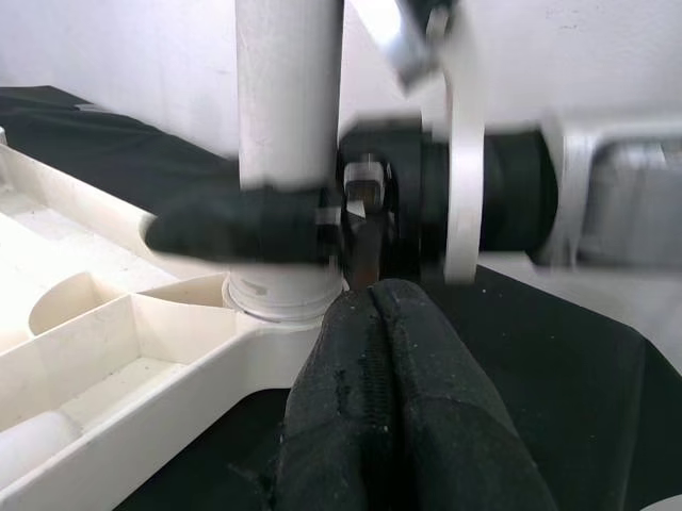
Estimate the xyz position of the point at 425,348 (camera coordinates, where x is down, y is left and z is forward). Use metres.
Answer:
(0.014, -0.013, 0.068)

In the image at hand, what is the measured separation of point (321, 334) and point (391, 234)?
6.6 centimetres

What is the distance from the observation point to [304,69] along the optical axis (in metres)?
0.140

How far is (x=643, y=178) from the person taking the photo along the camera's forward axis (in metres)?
0.122

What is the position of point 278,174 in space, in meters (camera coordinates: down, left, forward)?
(-0.027, 0.021, 0.140)

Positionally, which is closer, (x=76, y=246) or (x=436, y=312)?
(x=436, y=312)

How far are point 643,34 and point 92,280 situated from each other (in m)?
0.376

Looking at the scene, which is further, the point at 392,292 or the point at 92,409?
the point at 92,409

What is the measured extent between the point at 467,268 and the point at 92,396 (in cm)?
17.8

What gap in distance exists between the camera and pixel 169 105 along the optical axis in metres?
0.626

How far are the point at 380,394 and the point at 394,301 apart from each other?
0.93 inches

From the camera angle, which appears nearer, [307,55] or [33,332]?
[307,55]

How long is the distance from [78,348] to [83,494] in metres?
0.079

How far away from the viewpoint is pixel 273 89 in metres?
0.141

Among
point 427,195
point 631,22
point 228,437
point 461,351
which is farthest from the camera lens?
point 631,22

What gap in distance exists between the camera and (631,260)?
0.132m

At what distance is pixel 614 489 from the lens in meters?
0.200

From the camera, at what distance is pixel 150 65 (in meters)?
0.620

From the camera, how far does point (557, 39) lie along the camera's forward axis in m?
0.313

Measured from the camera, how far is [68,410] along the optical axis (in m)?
0.193

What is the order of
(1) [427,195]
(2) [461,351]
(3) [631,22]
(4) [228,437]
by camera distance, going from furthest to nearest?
(3) [631,22], (4) [228,437], (1) [427,195], (2) [461,351]

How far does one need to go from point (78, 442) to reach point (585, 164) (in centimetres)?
17.5

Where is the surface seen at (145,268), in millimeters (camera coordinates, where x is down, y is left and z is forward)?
(7, 128, 283)
